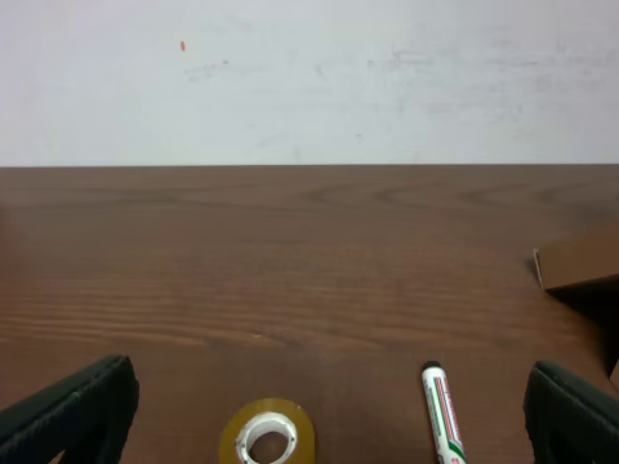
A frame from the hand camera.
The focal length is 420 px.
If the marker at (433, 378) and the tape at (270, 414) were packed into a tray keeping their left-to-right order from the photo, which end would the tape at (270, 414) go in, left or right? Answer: Left.
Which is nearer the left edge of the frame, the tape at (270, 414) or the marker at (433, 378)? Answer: The tape.
